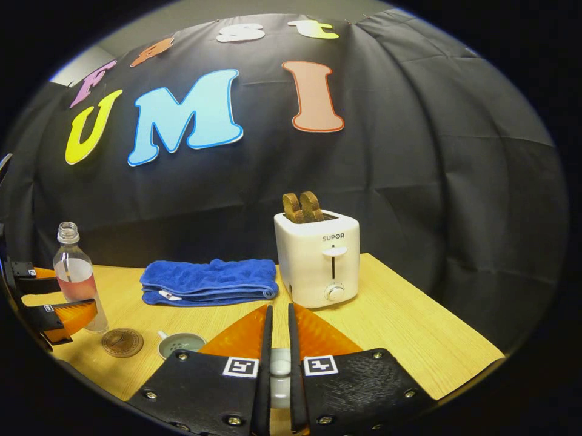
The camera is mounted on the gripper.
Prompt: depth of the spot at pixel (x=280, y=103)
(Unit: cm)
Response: 44.9 centimetres

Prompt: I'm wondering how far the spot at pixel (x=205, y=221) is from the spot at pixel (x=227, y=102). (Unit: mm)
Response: 379 millimetres

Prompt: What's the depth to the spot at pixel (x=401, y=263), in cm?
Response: 51.2 centimetres

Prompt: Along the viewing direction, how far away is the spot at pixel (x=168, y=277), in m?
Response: 0.372 metres

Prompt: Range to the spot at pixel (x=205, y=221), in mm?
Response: 469 millimetres

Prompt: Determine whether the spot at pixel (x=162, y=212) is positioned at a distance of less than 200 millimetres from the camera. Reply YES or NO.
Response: NO

